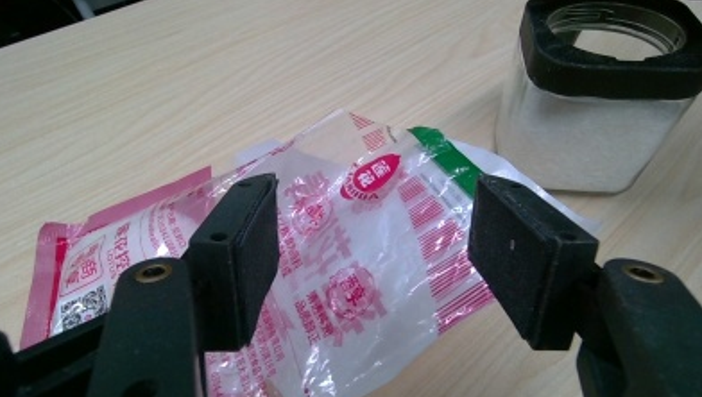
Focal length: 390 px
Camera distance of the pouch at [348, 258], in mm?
around 153 mm

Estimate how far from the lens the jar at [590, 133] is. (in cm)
around 18.6 cm

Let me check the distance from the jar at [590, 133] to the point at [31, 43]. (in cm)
around 50.6 cm

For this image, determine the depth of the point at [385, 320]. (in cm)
around 13.2 cm

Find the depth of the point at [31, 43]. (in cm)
around 39.7 cm

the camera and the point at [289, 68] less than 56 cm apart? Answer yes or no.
yes

